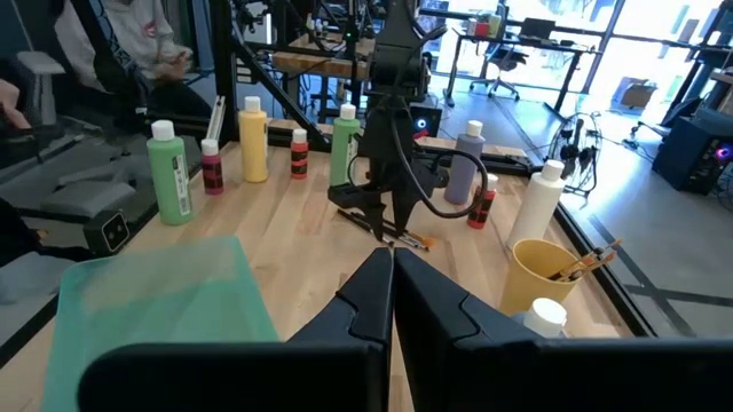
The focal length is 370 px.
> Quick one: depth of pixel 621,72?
roughly 4.30 meters
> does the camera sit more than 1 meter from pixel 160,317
no
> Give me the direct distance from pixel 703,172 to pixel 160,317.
roughly 3.68 meters
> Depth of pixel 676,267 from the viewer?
roughly 2.04 meters
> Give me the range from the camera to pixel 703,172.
roughly 2.78 meters
